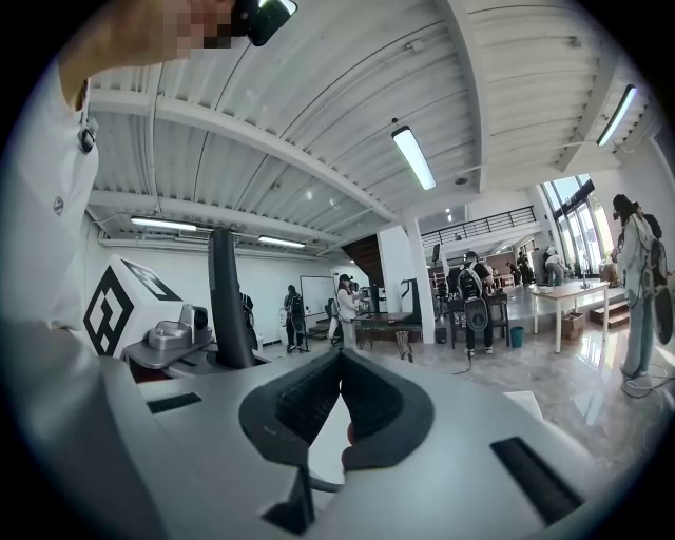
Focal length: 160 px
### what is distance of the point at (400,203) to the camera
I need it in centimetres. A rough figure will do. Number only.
299

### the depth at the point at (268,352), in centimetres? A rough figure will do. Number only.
330

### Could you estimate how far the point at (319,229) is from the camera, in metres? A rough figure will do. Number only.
3.88

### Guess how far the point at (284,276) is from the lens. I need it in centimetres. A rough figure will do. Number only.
461

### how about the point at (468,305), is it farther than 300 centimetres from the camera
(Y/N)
N

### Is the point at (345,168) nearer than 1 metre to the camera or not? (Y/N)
N

